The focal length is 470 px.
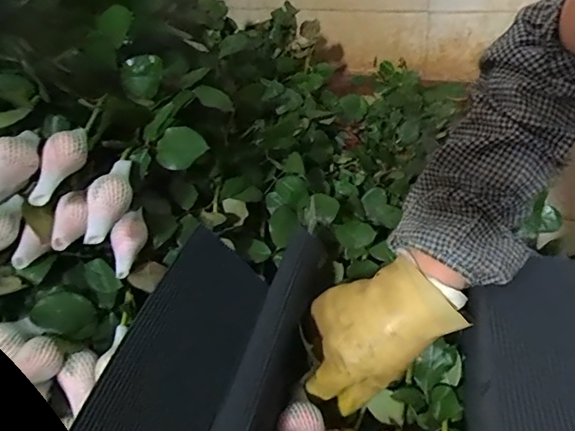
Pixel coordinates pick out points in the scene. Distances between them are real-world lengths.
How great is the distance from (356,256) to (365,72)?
0.812 meters

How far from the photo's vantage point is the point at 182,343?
415 millimetres

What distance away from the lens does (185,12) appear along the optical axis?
752mm

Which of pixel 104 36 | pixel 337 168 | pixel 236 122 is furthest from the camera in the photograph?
pixel 337 168

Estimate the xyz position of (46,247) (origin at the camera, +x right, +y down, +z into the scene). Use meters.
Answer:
(-0.210, 0.028, 0.412)

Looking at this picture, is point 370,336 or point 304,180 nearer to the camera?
point 370,336

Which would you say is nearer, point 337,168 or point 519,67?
point 519,67

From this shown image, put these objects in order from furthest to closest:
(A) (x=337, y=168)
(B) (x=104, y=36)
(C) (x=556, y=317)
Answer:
(A) (x=337, y=168) → (B) (x=104, y=36) → (C) (x=556, y=317)

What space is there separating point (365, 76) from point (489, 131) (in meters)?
0.900

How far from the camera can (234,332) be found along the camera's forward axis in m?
0.447

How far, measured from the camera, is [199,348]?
1.382 feet

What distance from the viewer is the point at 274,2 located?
1.238m

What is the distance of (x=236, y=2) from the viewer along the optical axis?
4.121 ft

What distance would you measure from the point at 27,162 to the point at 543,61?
16.08 inches

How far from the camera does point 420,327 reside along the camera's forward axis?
14.08 inches

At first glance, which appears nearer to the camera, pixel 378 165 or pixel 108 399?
pixel 108 399

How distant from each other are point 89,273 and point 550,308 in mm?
386

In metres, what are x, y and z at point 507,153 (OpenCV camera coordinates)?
(0.170, -0.048, 0.366)

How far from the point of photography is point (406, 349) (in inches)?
14.22

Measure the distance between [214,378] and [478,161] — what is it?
0.945 ft

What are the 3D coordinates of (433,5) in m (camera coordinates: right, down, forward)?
(0.331, -0.477, 1.072)

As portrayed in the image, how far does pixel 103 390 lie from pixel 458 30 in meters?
1.048

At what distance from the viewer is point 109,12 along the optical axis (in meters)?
0.505
